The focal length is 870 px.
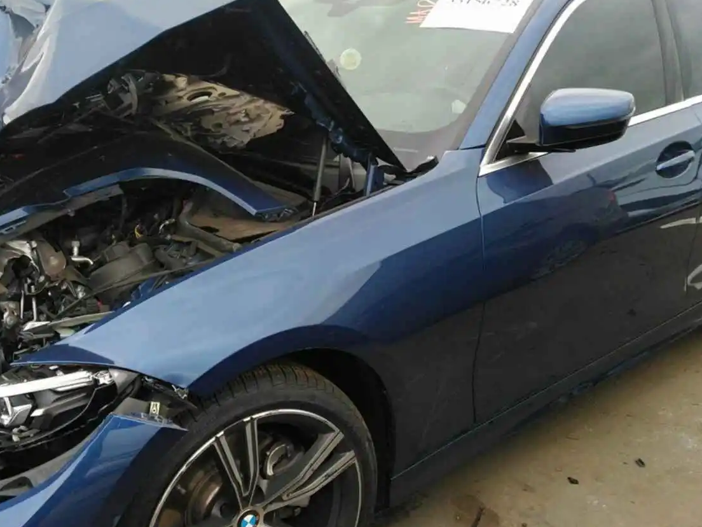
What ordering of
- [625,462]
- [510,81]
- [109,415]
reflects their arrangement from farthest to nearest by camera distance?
[625,462]
[510,81]
[109,415]

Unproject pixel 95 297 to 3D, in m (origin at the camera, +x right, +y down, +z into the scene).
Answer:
(-0.68, 0.09, 2.28)

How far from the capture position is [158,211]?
2564 millimetres

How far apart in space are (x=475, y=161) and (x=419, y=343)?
1.86 ft

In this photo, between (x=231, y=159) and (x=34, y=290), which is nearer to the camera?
(x=34, y=290)

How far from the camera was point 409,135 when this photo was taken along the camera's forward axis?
8.85 ft

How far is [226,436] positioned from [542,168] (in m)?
1.30

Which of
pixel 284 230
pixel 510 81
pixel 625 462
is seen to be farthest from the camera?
pixel 625 462

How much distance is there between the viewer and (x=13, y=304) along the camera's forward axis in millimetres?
2250

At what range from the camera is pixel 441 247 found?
2.41 m

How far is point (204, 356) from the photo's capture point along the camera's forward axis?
1929mm

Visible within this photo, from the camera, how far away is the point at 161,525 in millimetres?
2019

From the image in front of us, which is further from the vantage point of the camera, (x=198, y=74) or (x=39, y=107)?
(x=198, y=74)

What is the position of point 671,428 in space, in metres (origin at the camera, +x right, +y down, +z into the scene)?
(1.25, 0.64, 3.63)

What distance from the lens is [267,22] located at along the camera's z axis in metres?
2.10

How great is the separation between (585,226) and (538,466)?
3.21ft

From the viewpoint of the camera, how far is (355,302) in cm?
222

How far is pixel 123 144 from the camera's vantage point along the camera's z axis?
7.90 ft

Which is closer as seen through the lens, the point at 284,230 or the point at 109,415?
the point at 109,415

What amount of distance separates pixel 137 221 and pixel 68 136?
0.32 m

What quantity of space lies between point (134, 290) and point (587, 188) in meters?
1.45

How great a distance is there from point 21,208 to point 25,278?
21 centimetres

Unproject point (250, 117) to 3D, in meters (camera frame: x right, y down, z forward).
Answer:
(-0.33, -0.48, 2.80)
